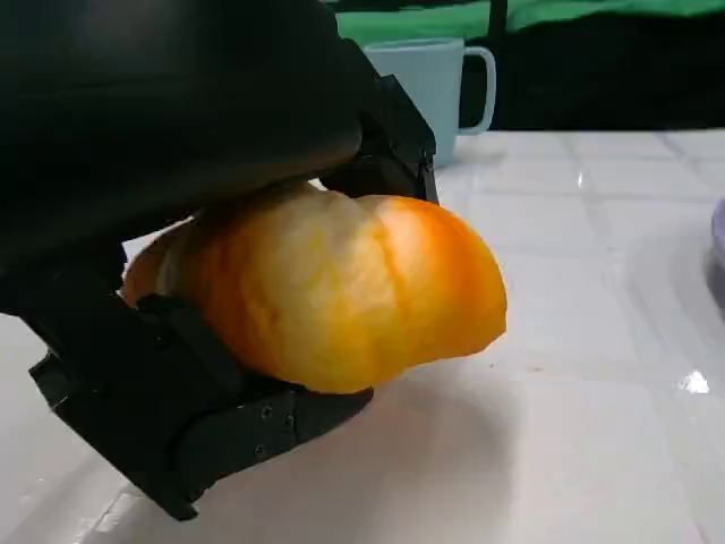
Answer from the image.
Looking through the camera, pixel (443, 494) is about 5.4 inches away.
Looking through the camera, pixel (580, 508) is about 5.1 inches away.
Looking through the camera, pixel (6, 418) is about 6.9 inches away.
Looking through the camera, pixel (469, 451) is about 5.9 inches away.
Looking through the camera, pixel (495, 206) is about 12.5 inches away.
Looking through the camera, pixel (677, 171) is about 14.0 inches away.
